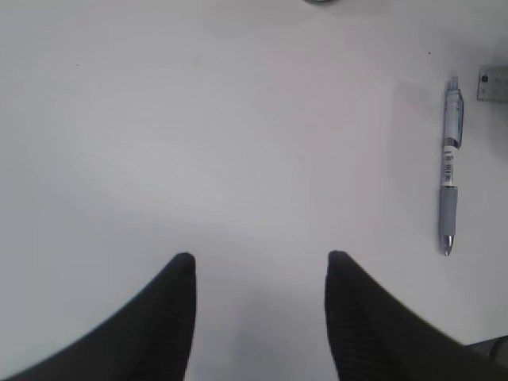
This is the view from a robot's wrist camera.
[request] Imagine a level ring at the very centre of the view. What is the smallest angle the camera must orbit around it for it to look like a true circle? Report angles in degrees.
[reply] 8
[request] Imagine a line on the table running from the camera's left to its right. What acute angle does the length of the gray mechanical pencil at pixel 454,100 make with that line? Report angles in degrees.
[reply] 83
